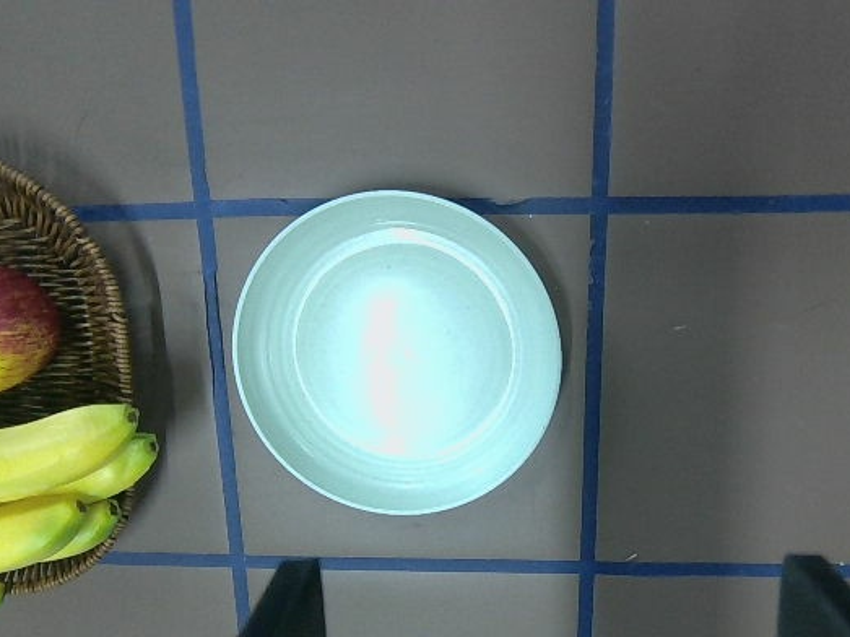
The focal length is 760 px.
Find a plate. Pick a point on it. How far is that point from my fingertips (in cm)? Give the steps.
Where the fingertips would meet: at (550, 572), depth ~ 15.9 cm
Plate: at (397, 350), depth ~ 47.0 cm
Forward = object depth - fingertip depth = 47.0 - 15.9 = 31.1 cm
Right of the fingertips ~ -7.2 cm
Down from the fingertips ~ -6.2 cm
Straight-line distance = sqrt(forward**2 + right**2 + down**2) = sqrt(31.1**2 + (-7.2)**2 + (-6.2)**2) = 32.5 cm
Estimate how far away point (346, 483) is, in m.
0.48
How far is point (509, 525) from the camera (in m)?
0.50
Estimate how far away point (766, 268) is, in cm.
45.2
